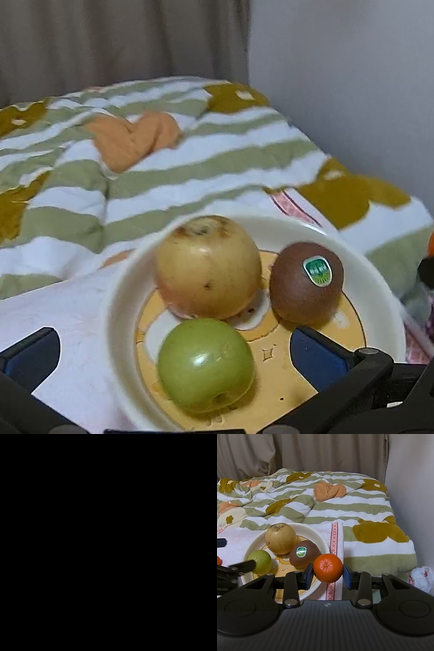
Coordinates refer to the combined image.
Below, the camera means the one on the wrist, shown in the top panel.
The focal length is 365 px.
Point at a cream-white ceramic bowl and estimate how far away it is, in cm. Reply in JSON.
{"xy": [121, 298], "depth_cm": 24.2}
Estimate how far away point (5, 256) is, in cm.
53.0
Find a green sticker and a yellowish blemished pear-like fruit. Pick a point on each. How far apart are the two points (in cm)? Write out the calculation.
Green sticker: pixel (319, 271), depth: about 22.6 cm
Yellowish blemished pear-like fruit: pixel (208, 267), depth: about 21.8 cm
Offset in the image plane: about 7.5 cm
Depth offset = 22.6 - 21.8 = 0.8 cm
Total distance = sqrt(offset in the image plane^2 + depth offset^2) = sqrt(7.5^2 + 0.8^2) = 7.5 cm
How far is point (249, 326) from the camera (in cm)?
24.7
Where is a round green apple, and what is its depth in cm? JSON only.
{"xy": [206, 365], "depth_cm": 18.1}
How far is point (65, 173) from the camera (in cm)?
66.3
